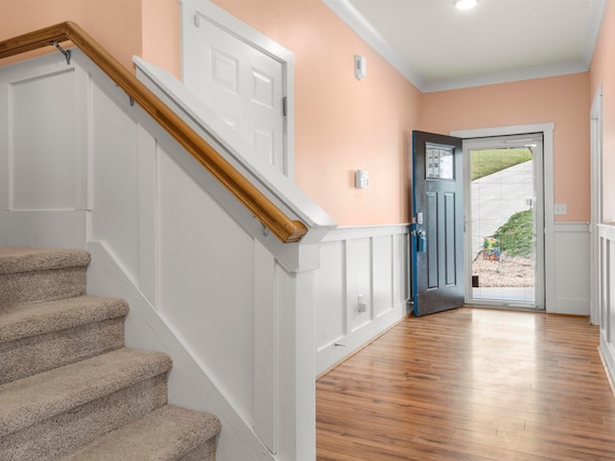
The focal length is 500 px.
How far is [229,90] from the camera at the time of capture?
7.96ft

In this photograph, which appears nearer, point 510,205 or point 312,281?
point 312,281

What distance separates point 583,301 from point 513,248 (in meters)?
0.84

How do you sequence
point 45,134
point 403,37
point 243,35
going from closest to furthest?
point 45,134, point 243,35, point 403,37

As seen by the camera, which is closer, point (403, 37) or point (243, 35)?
point (243, 35)

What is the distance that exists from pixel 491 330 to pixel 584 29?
2597 millimetres

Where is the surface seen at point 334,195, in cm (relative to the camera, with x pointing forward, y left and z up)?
(348, -19, 24)

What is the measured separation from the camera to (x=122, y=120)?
6.09 feet

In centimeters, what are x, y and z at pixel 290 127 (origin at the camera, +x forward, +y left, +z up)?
(290, 10, 59)

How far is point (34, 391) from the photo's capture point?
1381 mm

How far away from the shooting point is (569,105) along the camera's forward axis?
198 inches

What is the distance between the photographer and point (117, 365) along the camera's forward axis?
5.23 ft

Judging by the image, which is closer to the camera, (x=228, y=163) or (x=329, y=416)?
(x=228, y=163)

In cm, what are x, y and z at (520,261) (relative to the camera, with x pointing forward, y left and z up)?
(540, -228, -34)

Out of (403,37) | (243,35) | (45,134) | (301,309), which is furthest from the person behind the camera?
(403,37)

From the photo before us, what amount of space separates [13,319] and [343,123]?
8.71ft

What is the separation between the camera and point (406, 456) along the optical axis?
2027 mm

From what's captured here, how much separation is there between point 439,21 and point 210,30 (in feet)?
7.56

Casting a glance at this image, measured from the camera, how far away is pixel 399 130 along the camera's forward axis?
4.94 m

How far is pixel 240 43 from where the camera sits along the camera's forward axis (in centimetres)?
251

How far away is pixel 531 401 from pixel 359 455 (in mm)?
1117

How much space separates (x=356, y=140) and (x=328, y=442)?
2.37 metres

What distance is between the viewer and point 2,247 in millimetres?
2111
